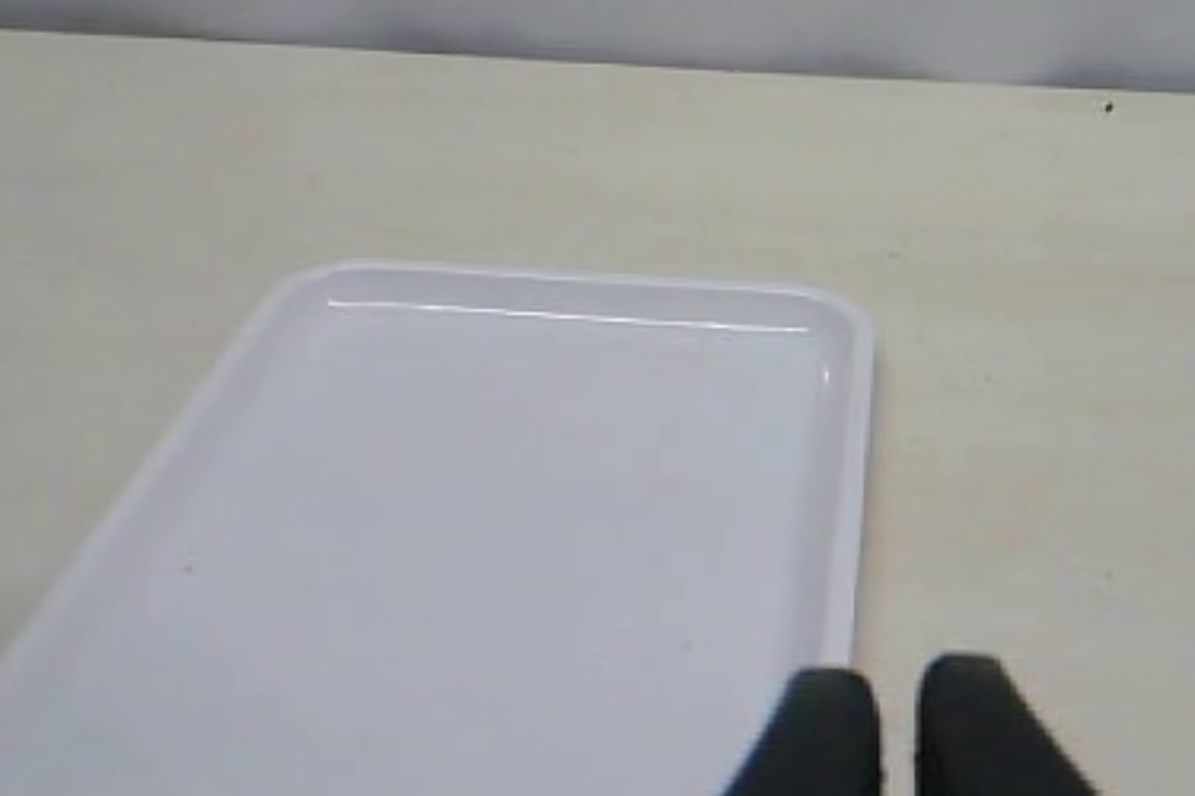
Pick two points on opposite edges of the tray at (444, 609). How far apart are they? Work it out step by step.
Physical size ≈ 19.2 cm
Edges: (59, 584), (848, 629)
Size in the image = √((848 − 59)² + (629 − 584)²) = 790 px
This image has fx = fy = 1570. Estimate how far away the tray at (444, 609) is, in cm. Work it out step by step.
Distance = focal length × physical size / size in the image = 1570 × 19.2 / 790 = 38.2 cm
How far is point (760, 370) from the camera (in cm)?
48.1
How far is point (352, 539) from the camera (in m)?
0.412
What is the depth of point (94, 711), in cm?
36.1
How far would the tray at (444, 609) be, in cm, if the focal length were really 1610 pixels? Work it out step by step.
Distance = focal length × physical size / size in the image = 1610 × 19.2 / 790 = 39.1 cm
